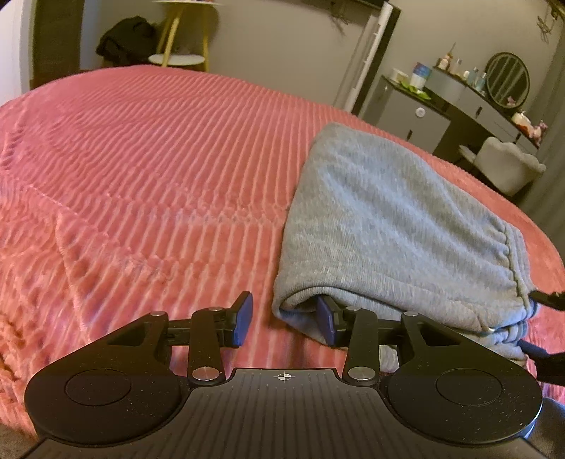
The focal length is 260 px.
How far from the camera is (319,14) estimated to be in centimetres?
127.0

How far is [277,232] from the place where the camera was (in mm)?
226

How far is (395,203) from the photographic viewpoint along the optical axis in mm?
224

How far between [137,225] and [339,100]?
1.776 m

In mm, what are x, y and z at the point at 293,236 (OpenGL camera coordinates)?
(2, 1, -186)

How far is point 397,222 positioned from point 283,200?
0.111m

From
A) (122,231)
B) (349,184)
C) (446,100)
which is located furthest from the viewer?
(446,100)

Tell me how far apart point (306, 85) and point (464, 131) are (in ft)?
3.593

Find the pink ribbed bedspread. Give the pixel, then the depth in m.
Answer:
(159, 170), 0.239 m

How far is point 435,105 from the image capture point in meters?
1.226

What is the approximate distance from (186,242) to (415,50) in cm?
180.8

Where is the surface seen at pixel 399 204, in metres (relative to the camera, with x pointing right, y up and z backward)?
(0.099, 0.030, -0.226)

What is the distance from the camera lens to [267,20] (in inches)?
52.85

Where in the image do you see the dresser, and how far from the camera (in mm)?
(441, 117), 1163 mm

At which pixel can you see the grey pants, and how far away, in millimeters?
(388, 225), 213 millimeters

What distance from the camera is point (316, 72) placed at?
61.48 inches

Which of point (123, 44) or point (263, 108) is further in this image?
point (123, 44)

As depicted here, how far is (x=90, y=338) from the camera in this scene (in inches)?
4.60

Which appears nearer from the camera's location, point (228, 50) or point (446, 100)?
point (446, 100)

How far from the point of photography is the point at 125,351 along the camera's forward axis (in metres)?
0.064
